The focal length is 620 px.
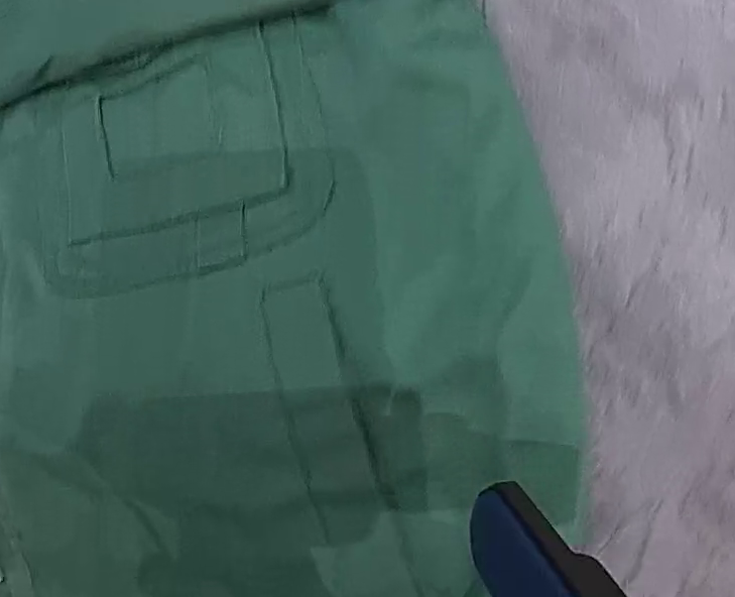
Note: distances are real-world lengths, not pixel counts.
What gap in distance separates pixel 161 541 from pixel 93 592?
4.9 centimetres

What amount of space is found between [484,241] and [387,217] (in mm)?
31

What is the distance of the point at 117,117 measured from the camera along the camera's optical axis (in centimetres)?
22.4

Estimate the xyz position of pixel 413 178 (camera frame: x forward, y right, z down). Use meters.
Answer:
(0.187, 0.015, -0.036)

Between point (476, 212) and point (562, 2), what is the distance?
0.074 m

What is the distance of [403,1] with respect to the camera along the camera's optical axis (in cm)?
18.9

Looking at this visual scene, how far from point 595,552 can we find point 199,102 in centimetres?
20.7

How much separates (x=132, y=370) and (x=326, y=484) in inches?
3.22

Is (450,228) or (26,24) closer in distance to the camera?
(450,228)

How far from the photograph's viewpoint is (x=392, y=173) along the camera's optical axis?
0.190 m

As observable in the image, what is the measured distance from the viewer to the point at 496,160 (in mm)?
180

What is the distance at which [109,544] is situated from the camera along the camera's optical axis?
214 millimetres

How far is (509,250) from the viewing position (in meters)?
0.178

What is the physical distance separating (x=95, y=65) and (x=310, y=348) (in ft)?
0.492

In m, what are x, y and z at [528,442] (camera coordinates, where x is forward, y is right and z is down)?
(0.176, 0.049, 0.041)

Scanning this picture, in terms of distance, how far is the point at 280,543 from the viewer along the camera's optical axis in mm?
194

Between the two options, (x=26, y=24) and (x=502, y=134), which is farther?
(x=26, y=24)

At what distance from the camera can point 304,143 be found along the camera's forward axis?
20.0 cm

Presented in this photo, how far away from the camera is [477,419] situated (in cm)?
18.0

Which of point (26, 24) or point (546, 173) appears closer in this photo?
point (546, 173)

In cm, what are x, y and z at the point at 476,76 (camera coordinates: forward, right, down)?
(18.2, 3.6, -6.7)
